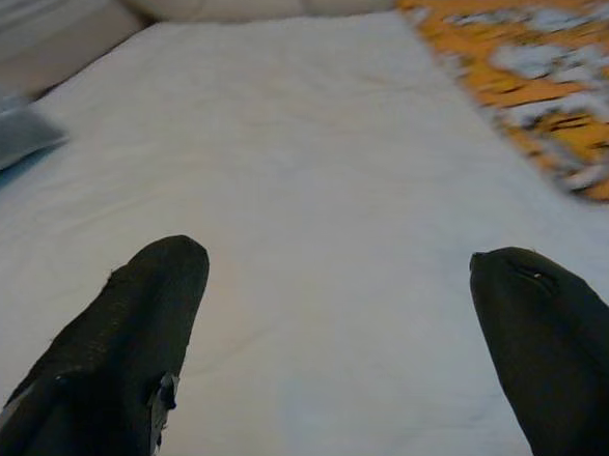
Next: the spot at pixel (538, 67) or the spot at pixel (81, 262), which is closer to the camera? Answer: spot at pixel (81, 262)
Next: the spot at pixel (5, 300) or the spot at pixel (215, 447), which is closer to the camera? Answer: spot at pixel (215, 447)
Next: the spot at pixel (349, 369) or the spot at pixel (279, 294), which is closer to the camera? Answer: spot at pixel (349, 369)
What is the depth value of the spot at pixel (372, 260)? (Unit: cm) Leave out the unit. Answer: 38.5
